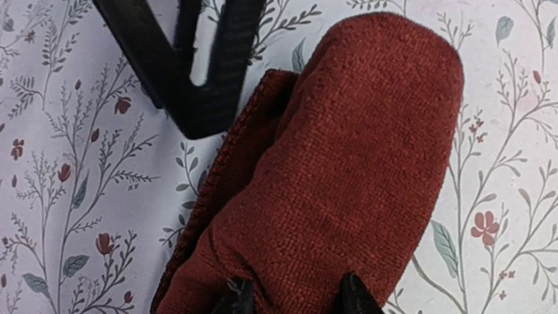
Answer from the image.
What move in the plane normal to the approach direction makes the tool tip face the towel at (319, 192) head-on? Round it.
Correction is 1 centimeter to the right and 3 centimeters up.
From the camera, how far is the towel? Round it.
It's 9 centimeters away.
